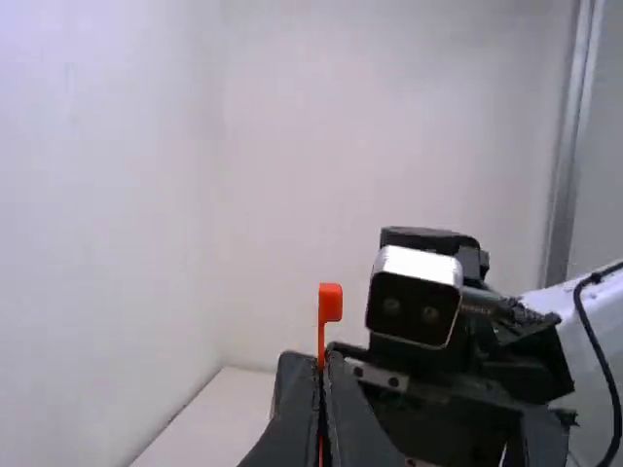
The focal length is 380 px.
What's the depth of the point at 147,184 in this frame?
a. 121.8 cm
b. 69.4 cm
b.
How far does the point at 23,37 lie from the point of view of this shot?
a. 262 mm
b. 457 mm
b.
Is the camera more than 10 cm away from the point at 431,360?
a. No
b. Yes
b.
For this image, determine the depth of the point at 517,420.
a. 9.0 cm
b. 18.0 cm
b.
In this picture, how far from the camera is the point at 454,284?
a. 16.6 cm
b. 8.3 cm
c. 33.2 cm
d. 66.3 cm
a.
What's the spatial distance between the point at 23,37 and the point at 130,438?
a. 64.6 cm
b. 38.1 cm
a.
